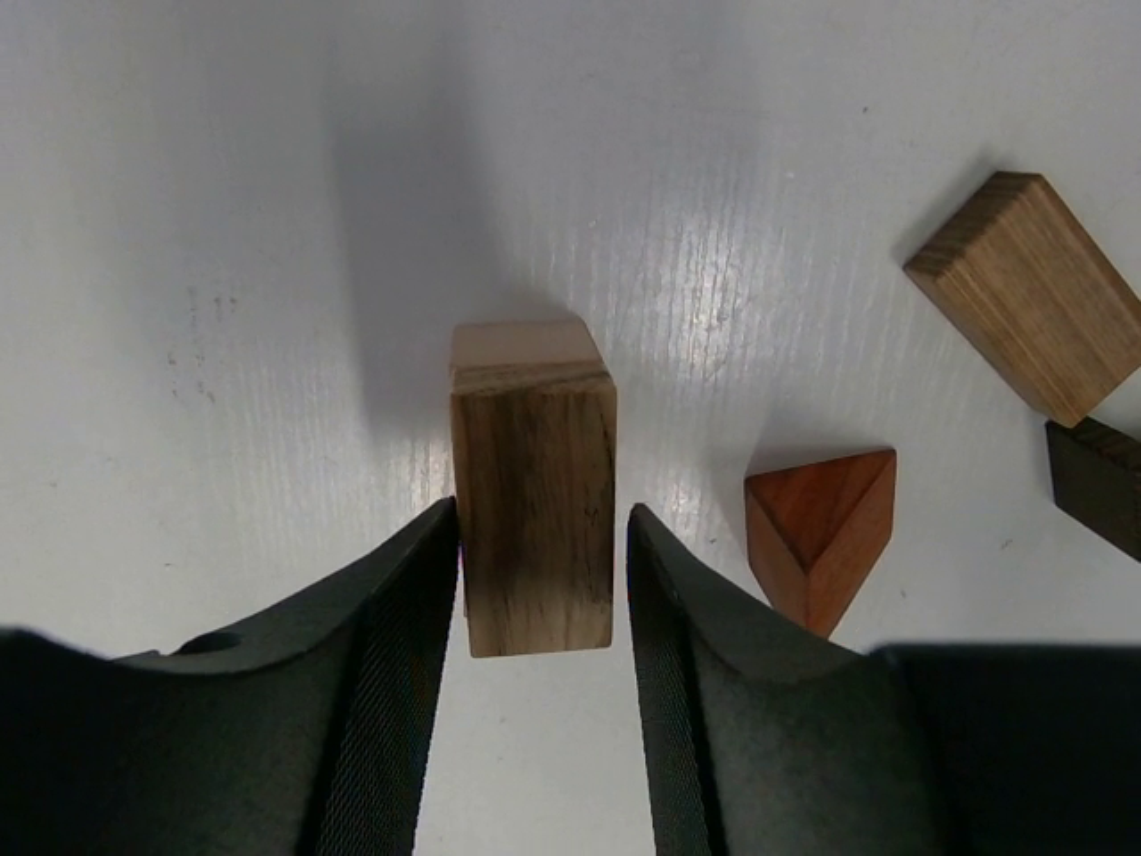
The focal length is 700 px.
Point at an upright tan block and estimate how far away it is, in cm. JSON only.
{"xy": [535, 498], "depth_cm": 12.8}
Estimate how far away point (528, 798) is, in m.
0.226
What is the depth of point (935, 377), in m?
0.177
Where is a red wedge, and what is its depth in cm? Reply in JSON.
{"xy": [822, 532], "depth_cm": 15.8}
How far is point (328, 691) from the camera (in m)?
0.066
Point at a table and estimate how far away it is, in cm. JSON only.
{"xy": [195, 270], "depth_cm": 14.7}
